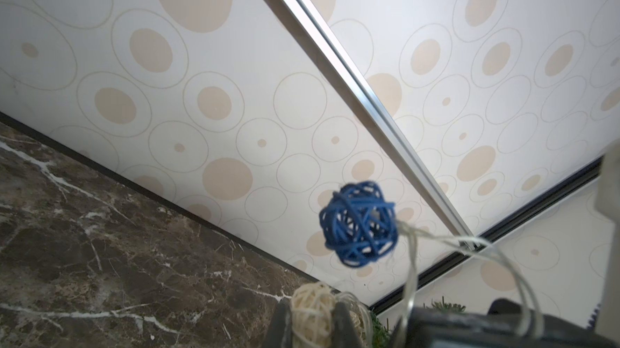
Give me the fingertip distance to the cream ball at <308, 338>. (in millimetres)

12 millimeters

